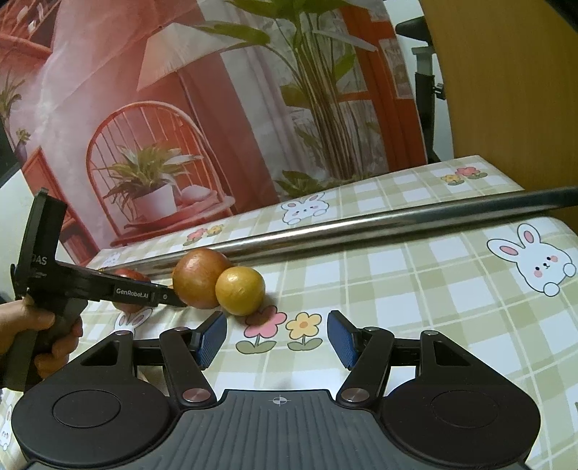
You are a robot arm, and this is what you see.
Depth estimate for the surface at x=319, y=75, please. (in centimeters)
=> I'd estimate 49.6 centimeters.
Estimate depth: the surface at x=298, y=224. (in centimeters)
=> About 37.7 centimeters.
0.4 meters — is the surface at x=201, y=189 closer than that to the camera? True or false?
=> false
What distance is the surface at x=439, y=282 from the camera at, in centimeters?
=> 20.3 centimeters, roughly.
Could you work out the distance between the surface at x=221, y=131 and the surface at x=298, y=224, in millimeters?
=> My estimate is 366 millimeters.
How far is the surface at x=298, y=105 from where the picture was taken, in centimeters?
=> Roughly 54.4 centimeters from the viewpoint.
